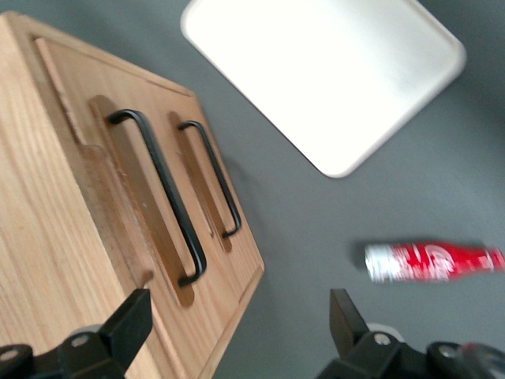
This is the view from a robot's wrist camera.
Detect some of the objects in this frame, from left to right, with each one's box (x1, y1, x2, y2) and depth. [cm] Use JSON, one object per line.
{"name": "wooden cabinet", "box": [0, 13, 264, 378], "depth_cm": 25.4}
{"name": "white tray", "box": [181, 0, 466, 177], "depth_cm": 48.0}
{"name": "red bottle", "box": [365, 242, 505, 283], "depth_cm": 45.1}

